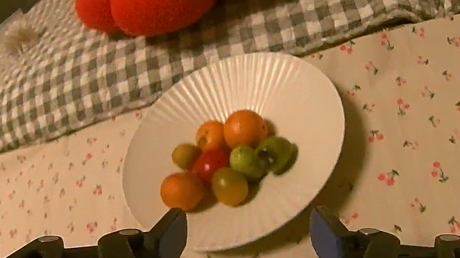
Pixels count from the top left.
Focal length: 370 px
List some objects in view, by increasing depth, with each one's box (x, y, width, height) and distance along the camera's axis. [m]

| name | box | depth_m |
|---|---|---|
| green tomato | [211, 167, 38, 40] | 0.297 |
| orange fruit | [160, 171, 46, 40] | 0.298 |
| green tomato | [256, 136, 41, 39] | 0.301 |
| green tomato | [230, 146, 38, 35] | 0.310 |
| red tomato | [191, 148, 38, 37] | 0.323 |
| orange fruit | [224, 110, 45, 39] | 0.329 |
| white fluted bowl | [123, 53, 222, 199] | 0.338 |
| green tomato | [172, 144, 29, 27] | 0.340 |
| orange fruit | [195, 120, 31, 31] | 0.349 |

